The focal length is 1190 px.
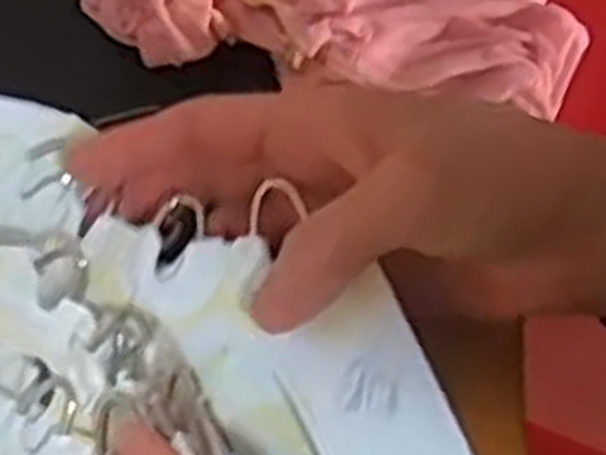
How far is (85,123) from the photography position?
1.335 feet

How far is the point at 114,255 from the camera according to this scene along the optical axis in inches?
14.38

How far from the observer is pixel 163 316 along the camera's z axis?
0.357m

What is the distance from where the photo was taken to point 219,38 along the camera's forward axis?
442mm

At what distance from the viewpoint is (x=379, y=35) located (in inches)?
17.46

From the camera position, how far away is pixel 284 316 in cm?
33.0

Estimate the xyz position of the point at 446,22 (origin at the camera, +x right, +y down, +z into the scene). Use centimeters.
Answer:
(5.5, -7.9, 45.1)

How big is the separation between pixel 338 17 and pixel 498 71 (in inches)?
2.55

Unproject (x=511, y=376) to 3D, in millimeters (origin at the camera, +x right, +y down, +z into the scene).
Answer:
(64, 46, 366)

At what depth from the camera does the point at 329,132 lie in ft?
1.105

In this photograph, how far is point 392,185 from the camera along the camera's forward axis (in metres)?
0.310

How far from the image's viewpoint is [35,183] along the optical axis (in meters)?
0.401

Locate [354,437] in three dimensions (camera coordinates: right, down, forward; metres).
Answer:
(0.014, 0.058, 0.330)
